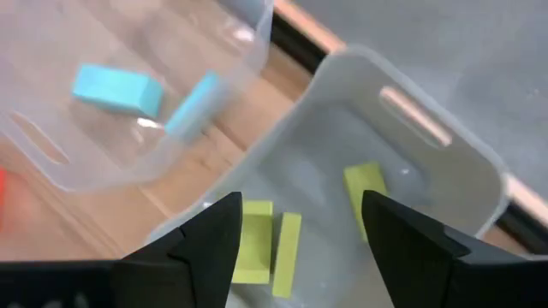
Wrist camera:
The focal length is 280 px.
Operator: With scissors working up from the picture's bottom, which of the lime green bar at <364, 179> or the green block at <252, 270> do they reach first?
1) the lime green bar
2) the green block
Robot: 2
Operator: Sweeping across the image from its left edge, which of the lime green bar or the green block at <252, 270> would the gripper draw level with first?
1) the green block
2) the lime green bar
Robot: 1
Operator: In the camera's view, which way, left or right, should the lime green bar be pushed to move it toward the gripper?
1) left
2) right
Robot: 1
